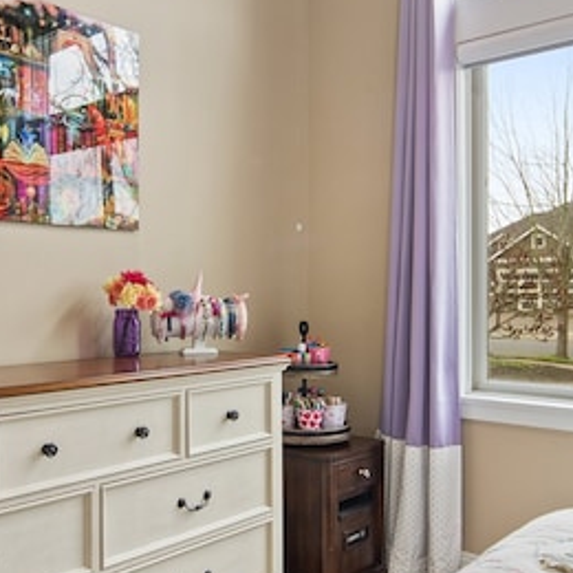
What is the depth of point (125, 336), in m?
2.477
